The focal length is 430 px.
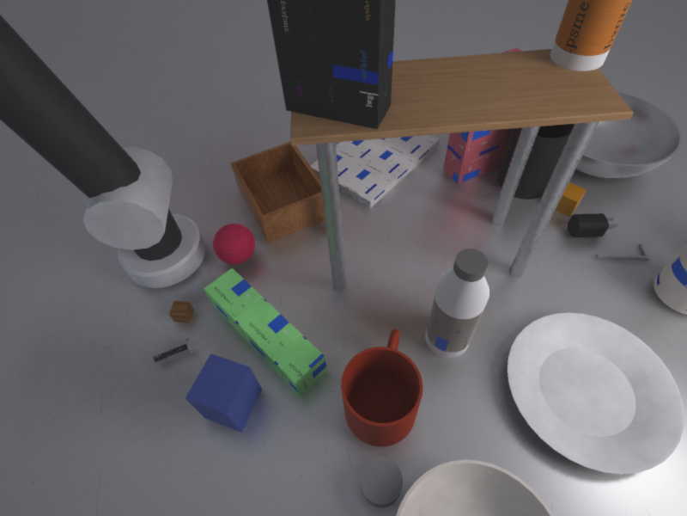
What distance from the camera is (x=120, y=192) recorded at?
48.1cm

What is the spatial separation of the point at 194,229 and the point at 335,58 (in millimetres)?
361

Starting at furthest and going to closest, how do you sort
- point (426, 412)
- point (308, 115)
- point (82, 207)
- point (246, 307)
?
point (82, 207) → point (246, 307) → point (426, 412) → point (308, 115)

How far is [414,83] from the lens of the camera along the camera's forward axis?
417mm

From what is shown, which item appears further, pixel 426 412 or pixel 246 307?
pixel 246 307

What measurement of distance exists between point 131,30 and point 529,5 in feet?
3.20

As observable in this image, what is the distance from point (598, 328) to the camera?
513mm

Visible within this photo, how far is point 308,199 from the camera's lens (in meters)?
0.61

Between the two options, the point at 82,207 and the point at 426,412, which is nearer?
the point at 426,412

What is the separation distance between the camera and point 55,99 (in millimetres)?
409

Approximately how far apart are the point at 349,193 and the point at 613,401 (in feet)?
1.45

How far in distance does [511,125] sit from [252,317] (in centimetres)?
34.5

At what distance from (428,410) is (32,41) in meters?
1.24

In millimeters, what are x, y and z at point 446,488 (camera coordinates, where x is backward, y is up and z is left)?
(-416, -223, -99)

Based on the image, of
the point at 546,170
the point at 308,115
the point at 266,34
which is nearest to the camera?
the point at 308,115

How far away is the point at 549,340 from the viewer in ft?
1.68

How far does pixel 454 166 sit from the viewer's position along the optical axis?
2.223 ft

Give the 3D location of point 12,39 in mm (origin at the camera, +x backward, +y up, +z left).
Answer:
(-374, 189, 287)

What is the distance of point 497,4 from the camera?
1.05 m

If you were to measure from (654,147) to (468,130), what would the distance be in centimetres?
48.9

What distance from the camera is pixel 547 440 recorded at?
0.44 m

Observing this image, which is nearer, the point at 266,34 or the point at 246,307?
the point at 246,307

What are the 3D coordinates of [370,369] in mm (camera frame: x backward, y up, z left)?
(-485, -125, -30)
